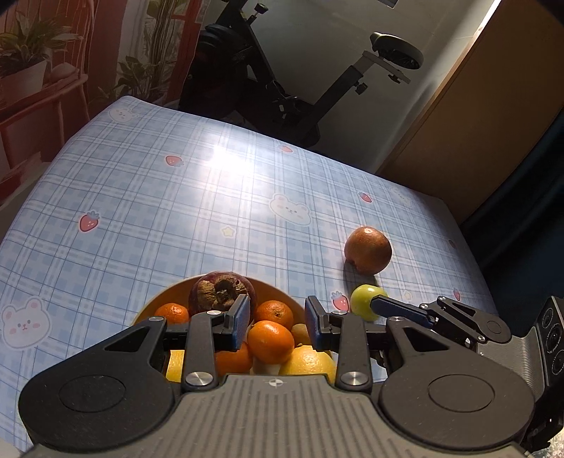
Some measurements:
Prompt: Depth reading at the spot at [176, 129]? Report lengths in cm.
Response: ~40.2 centimetres.

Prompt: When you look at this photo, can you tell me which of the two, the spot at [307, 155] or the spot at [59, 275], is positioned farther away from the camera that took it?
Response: The spot at [307, 155].

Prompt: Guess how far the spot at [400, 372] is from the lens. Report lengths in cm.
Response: ~5.9 centimetres.

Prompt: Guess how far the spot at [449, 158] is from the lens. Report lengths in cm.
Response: ~58.5 centimetres.

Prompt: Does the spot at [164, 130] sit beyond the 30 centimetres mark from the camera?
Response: Yes.

